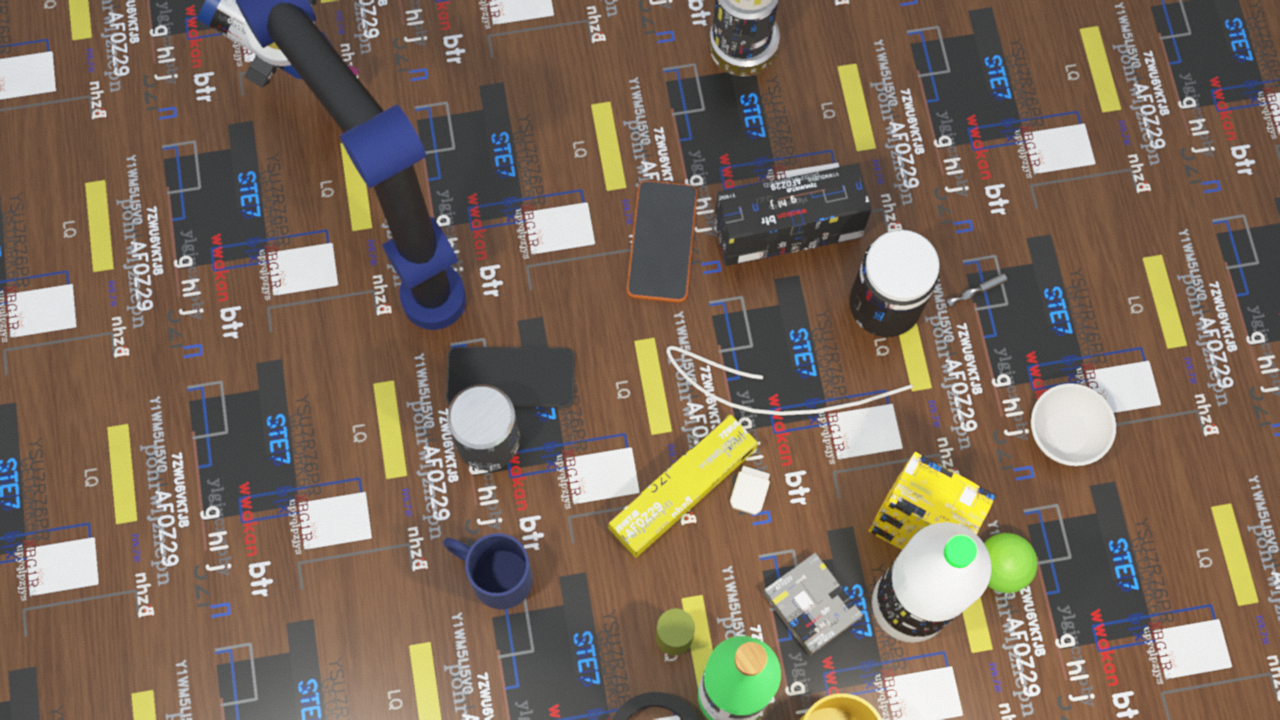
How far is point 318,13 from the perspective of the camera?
2.219 m

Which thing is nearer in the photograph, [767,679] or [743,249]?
[767,679]

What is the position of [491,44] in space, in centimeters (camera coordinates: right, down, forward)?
(-18.5, -39.3, 221.0)

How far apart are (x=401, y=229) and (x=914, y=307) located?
22.98 inches

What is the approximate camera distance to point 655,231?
213.0 centimetres

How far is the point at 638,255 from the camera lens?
2120 mm

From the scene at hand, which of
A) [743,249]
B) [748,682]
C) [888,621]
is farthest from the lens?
[743,249]

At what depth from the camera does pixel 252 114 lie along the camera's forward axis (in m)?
2.178

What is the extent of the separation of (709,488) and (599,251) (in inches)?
12.70

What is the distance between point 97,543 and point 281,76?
0.611 m

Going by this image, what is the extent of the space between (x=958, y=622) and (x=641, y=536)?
1.217 feet

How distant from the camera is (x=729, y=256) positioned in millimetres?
2096

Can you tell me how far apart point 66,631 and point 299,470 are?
31.1cm

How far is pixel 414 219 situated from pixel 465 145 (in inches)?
14.07

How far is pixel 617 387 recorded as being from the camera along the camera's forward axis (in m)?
2.080

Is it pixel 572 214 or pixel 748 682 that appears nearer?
pixel 748 682

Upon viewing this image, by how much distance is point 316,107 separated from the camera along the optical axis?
218.2 cm

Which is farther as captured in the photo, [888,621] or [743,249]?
[743,249]

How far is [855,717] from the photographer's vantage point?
1.965 meters

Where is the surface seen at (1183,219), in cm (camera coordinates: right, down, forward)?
(65.8, -17.0, 215.1)

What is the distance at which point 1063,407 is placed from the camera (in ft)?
6.797

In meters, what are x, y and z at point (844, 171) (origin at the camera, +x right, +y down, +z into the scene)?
(0.238, -0.219, 2.066)

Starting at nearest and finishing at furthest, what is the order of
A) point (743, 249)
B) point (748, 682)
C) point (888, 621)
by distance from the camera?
point (748, 682), point (888, 621), point (743, 249)
